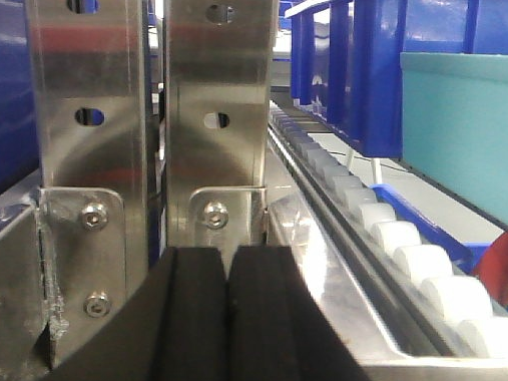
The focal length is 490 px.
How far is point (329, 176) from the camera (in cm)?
44.5
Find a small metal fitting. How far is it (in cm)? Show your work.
Pixel: (216, 217)
Opposite edges: (215, 202), (215, 229)
Apparent span = 229 - 202 = 27 px
Physical span: about 1.4 cm
Distance from the camera = focal length * physical span / apparent span = 490 * 1.4 / 27 = 25.4 cm
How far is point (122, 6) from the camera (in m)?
0.205
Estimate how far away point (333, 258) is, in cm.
19.8
